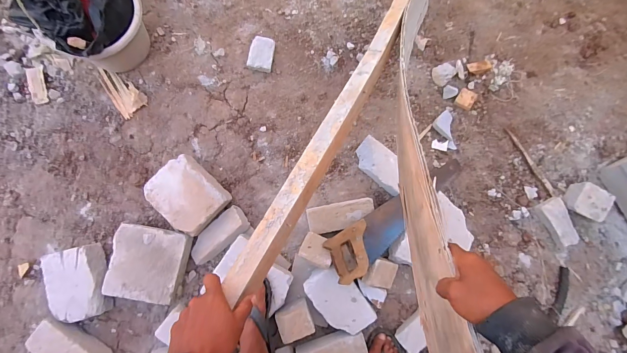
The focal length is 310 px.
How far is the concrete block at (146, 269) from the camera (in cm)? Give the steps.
Endpoints: (110, 257), (185, 272)
Actual size ≈ 21.8 cm
Size in pixels = √((185 - 110)² + (272 - 257)²) = 76 px
Depth = focal length × actual size / size in pixels = 310 × 21.8 / 76 = 88.9 cm
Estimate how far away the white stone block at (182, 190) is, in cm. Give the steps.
Endpoints: (159, 169), (211, 220)
Actual size ≈ 21.6 cm
Size in pixels = √((211 - 159)² + (220 - 169)²) = 73 px
Depth = focal length × actual size / size in pixels = 310 × 21.6 / 73 = 91.7 cm
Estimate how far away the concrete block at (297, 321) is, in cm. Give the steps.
Endpoints: (289, 303), (301, 338)
Actual size ≈ 10.6 cm
Size in pixels = √((301 - 289)² + (338 - 303)²) = 37 px
Depth = focal length × actual size / size in pixels = 310 × 10.6 / 37 = 88.8 cm
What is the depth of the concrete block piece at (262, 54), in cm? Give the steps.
Endpoints: (264, 37), (258, 70)
Actual size ≈ 11.2 cm
Size in pixels = √((264 - 258)² + (70 - 37)²) = 34 px
Depth = focal length × actual size / size in pixels = 310 × 11.2 / 34 = 102.1 cm
